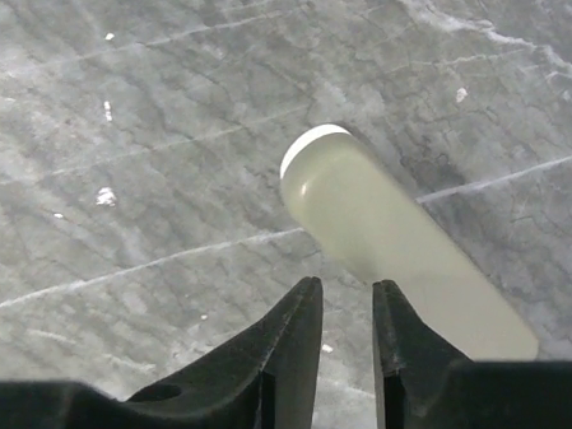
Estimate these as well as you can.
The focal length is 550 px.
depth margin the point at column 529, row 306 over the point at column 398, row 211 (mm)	58
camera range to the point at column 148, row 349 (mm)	217
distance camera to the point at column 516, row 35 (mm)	188
